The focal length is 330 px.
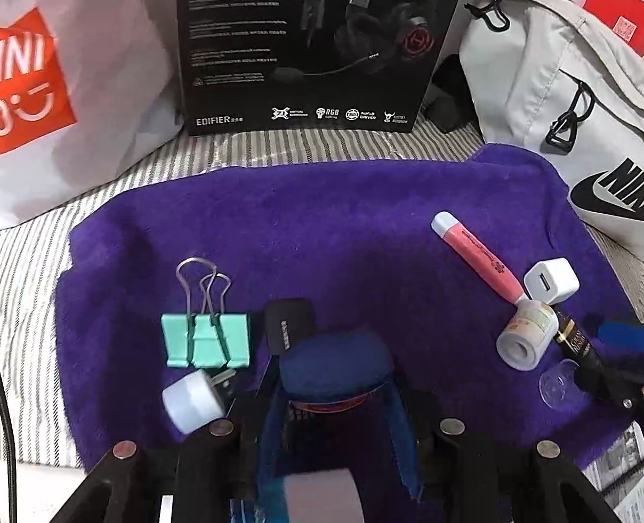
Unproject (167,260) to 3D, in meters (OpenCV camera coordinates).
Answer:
(-0.086, -0.002, 0.168)

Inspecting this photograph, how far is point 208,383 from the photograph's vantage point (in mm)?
125

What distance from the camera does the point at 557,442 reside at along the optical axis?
0.441ft

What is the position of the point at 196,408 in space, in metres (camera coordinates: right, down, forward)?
(-0.052, 0.059, 0.117)

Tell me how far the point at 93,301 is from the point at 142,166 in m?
0.153

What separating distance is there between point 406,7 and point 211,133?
19.0 cm

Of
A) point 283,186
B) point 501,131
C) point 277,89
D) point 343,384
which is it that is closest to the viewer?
point 343,384

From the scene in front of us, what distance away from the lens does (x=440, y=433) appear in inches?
2.81

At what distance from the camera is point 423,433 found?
0.239 feet

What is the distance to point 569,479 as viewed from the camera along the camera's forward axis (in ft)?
0.151

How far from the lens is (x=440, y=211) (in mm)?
219

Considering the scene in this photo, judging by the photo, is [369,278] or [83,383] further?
[369,278]

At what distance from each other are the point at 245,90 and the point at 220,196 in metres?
0.114

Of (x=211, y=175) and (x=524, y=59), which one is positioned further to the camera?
(x=524, y=59)

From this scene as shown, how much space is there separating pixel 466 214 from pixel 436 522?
0.200 metres

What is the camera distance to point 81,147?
0.166 m

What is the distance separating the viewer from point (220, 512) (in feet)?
0.166

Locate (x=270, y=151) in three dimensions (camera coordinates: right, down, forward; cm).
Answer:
(-4.2, -8.9, 25.4)

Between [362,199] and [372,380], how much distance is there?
0.132m

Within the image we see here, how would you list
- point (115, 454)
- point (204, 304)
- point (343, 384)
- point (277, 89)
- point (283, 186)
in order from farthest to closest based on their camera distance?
point (277, 89)
point (283, 186)
point (204, 304)
point (343, 384)
point (115, 454)

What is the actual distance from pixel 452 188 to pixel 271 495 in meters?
0.213

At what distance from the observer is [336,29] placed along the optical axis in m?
0.200

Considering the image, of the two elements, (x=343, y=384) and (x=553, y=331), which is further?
(x=553, y=331)
